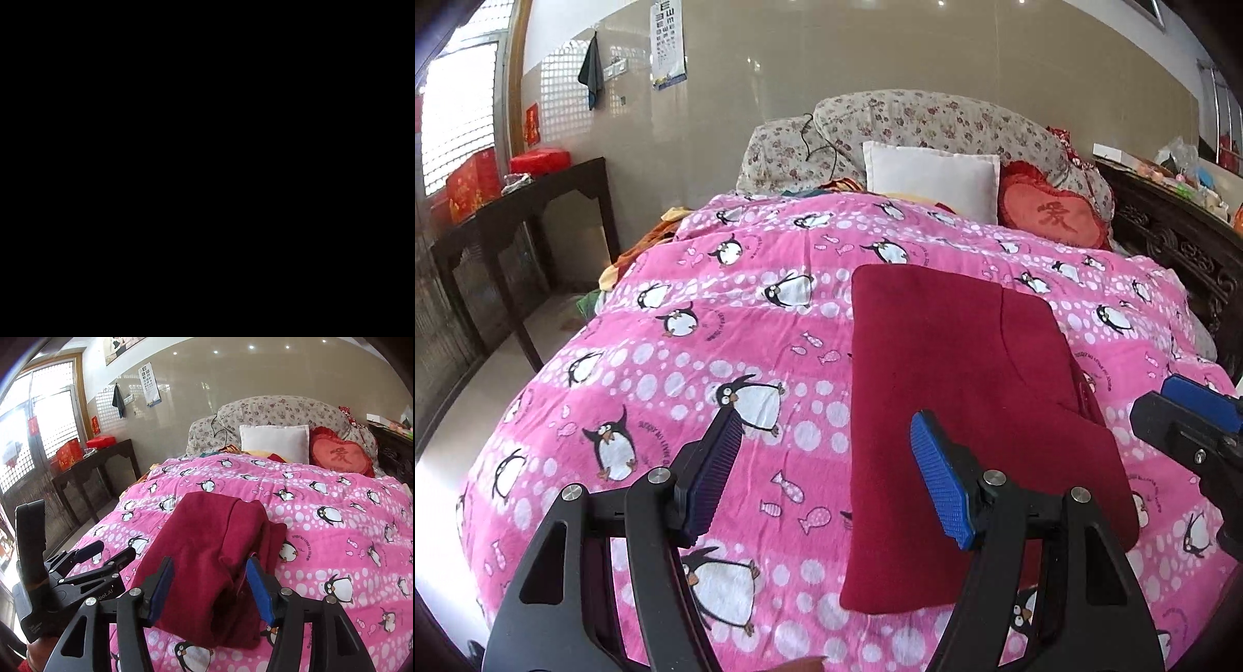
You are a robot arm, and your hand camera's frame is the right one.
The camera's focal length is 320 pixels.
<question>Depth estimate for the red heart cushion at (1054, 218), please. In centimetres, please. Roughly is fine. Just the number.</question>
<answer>70</answer>
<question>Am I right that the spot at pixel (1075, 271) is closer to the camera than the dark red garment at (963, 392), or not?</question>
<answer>No</answer>
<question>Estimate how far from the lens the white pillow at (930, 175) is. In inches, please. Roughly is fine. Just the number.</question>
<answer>30</answer>
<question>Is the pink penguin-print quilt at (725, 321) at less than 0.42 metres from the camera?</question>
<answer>Yes</answer>
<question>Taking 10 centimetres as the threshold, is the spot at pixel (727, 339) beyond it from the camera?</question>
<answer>Yes</answer>
